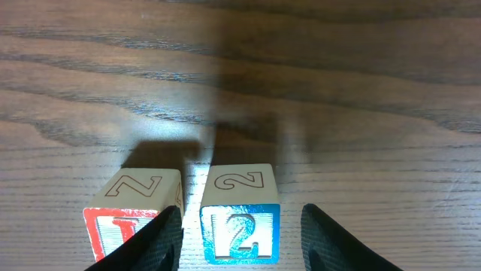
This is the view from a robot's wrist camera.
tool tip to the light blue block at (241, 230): 0.4 cm
